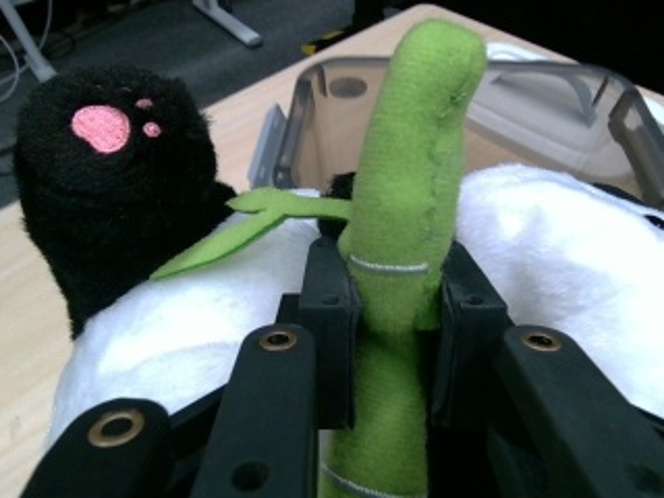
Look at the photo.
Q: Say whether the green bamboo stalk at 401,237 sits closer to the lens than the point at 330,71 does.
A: Yes.
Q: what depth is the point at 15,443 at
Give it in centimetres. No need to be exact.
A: 30 cm.
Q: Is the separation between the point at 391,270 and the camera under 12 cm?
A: Yes.
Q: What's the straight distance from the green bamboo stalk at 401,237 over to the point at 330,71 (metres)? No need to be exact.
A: 0.28 m.
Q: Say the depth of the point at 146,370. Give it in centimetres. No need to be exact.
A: 8 cm.
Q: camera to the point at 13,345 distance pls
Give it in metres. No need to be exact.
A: 0.35 m.
